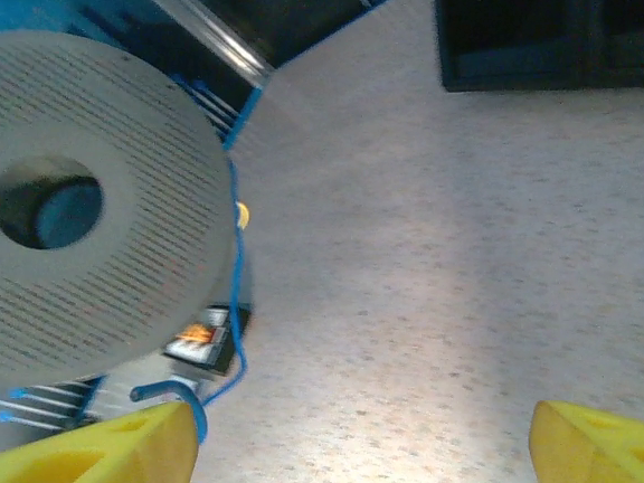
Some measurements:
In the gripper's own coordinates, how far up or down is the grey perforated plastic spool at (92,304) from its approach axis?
down: 51 millimeters

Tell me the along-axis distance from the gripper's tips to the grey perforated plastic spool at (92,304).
128 millimeters

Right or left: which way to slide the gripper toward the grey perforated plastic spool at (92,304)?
left

